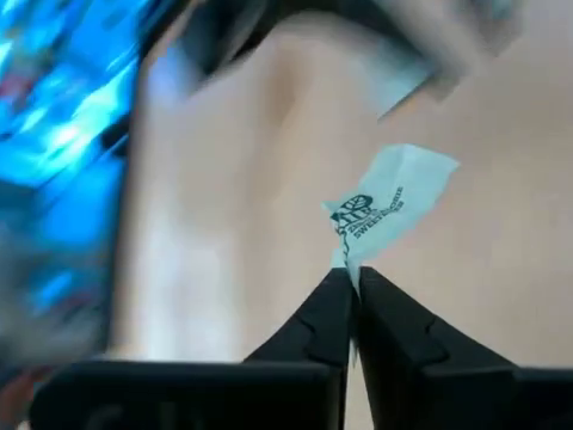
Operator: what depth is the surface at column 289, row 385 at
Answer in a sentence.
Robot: Seen from the camera, the surface at column 289, row 385 lies at a depth of 35 mm.
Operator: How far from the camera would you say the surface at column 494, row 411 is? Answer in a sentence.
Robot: Measured from the camera, the surface at column 494, row 411 is 38 mm away.
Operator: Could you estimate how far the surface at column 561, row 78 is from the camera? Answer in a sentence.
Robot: The range from the camera to the surface at column 561, row 78 is 162 mm.
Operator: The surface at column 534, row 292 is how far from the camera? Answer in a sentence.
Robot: The surface at column 534, row 292 lies at roughly 148 mm from the camera.
